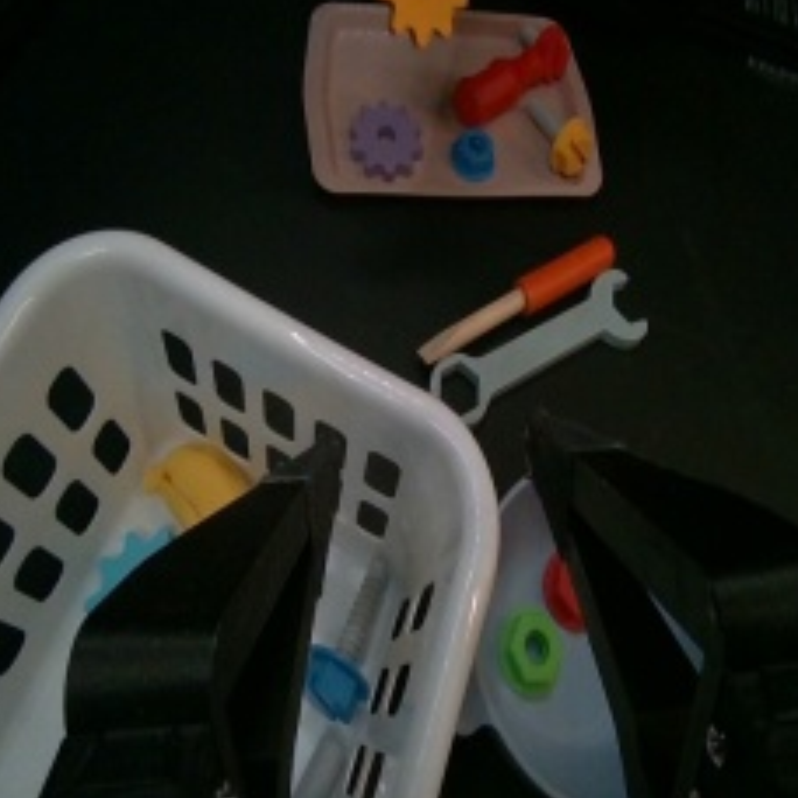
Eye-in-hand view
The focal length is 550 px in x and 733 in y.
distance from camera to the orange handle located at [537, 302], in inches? About 13 in from the camera.
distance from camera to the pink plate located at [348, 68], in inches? About 16 in from the camera.
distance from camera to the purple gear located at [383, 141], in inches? About 14 in from the camera.
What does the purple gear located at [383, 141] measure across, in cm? About 5 cm, judging by the image.
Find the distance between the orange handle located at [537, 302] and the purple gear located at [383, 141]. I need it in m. Around 0.13 m.
